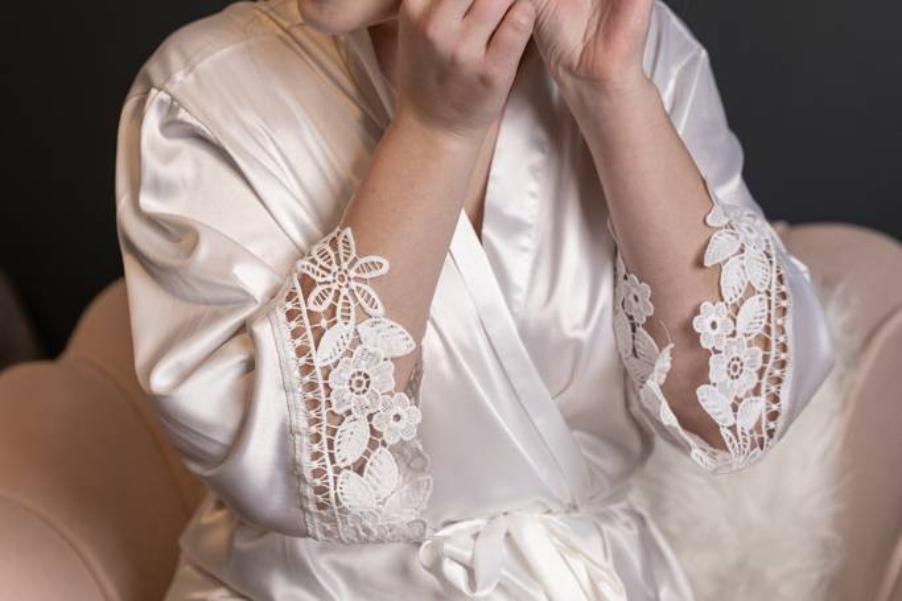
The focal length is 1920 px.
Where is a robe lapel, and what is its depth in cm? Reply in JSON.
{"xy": [489, 285], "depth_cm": 131.5}
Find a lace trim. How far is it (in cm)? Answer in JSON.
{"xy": [353, 400], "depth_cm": 121.1}
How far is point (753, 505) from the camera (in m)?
1.53
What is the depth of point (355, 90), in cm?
135.1
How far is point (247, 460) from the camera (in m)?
1.22
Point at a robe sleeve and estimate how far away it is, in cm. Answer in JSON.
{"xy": [263, 344], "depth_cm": 121.1}
